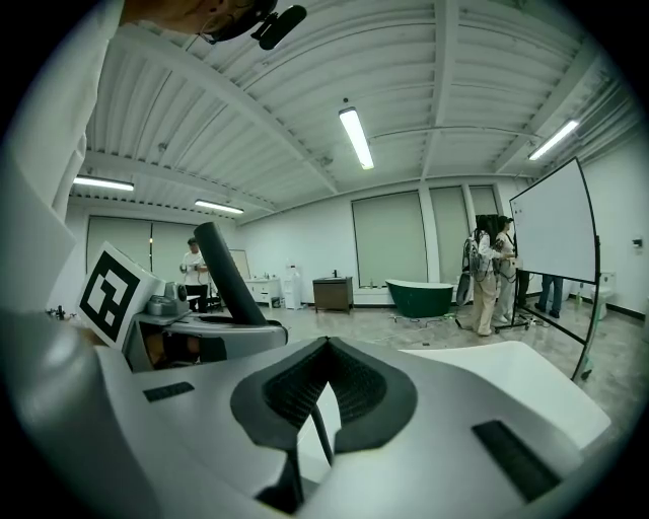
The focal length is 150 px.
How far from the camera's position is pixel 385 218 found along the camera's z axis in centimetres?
439.4

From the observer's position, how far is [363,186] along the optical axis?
171.95 inches

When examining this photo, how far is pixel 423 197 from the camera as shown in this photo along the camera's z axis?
13.251 ft

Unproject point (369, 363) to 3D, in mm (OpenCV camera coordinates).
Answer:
(23, 54, 69)

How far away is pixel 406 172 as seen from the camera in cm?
393.5

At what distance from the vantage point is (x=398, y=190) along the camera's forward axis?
4.251 metres

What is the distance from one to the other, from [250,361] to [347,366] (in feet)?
0.184

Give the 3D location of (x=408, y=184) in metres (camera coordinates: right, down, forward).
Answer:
(2.553, -2.317, 4.159)

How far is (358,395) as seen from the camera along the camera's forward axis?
0.071m

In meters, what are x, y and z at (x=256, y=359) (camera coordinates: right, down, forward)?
(-0.037, 0.054, 0.069)

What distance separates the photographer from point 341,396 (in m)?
0.087

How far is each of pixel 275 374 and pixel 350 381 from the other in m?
0.049

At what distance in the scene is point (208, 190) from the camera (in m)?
3.422

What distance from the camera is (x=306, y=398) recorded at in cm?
7.8

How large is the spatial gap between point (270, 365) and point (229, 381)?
0.84 inches

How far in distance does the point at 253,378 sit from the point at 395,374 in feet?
0.212
